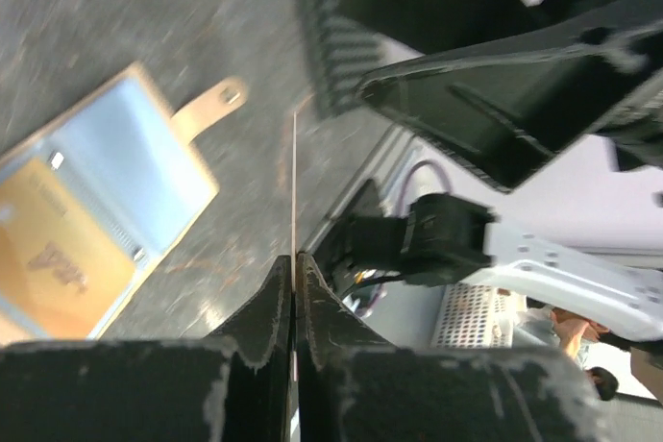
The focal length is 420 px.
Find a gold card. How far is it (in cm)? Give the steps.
Position in the image: (30, 255)
Opposite edges: (0, 295), (88, 215)
Apparent span = √((88 − 0)² + (295 − 215)²) = 119 px
True span ≈ 5.5 cm
Distance from the camera = focal length × true span ÷ apparent span = 420 × 5.5 ÷ 119 = 19.4 cm
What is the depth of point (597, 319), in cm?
40.8
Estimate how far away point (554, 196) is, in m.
0.651
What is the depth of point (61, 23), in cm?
22.0
